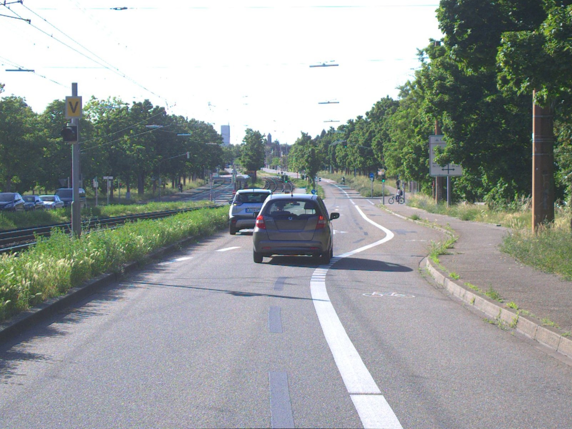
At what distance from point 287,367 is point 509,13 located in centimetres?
1623

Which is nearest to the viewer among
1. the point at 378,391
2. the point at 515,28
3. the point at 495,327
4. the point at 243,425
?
the point at 243,425

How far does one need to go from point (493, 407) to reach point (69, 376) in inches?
142

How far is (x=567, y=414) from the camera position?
876cm

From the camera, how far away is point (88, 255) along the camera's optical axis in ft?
60.6

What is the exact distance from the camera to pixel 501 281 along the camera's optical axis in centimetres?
2005

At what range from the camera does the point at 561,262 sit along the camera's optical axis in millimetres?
21667

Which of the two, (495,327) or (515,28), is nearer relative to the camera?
(495,327)

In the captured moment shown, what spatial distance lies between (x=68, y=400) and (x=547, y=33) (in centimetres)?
2034

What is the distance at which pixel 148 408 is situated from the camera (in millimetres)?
8757

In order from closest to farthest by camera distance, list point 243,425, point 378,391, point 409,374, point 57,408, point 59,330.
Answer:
point 243,425
point 57,408
point 378,391
point 409,374
point 59,330

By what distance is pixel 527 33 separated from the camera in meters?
24.9

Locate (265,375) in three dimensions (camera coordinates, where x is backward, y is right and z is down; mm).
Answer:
(-10283, -173, 1343)

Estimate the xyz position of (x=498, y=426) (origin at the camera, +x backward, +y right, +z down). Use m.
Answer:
(-8.23, 1.42, 1.41)

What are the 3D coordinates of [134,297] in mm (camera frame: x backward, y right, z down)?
(-17957, -2224, 1211)

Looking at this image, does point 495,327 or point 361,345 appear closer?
point 361,345

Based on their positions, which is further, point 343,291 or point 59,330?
point 343,291

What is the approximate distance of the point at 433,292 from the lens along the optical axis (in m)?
19.8

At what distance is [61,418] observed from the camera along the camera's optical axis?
842cm

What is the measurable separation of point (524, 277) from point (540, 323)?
708 centimetres

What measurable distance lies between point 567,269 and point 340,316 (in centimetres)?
585

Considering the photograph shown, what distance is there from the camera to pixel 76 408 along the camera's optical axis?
28.8ft

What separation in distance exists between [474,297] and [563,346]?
230 inches
